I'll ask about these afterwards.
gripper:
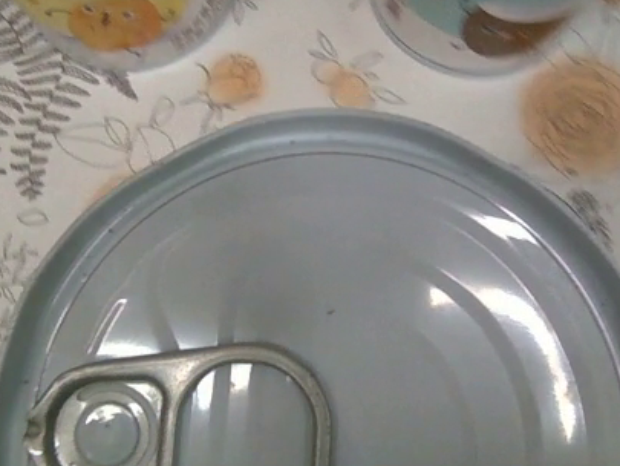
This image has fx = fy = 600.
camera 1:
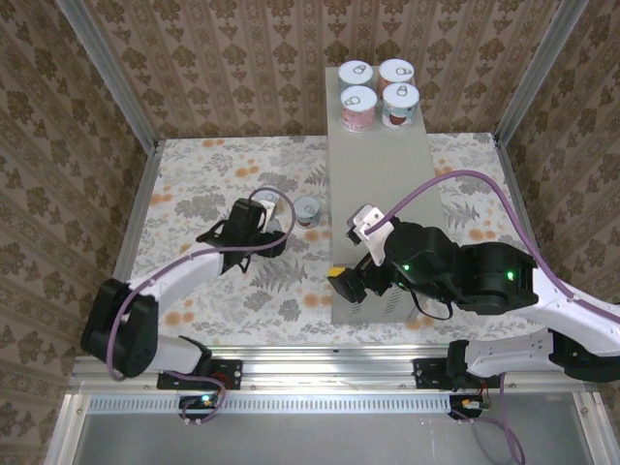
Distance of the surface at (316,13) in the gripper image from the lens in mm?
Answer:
Depth: 201 millimetres.
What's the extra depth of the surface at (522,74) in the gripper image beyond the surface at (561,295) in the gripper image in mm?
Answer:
The surface at (522,74) in the gripper image is farther by 132 millimetres.
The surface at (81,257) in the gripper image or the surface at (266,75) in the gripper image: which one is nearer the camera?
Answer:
The surface at (81,257) in the gripper image is closer.
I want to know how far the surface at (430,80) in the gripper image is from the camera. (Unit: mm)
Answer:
The depth is 197 millimetres.
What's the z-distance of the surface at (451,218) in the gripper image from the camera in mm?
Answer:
Roughly 67 millimetres from the viewpoint.
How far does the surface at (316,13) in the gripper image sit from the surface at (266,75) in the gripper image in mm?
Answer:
About 29 millimetres, straight-line.
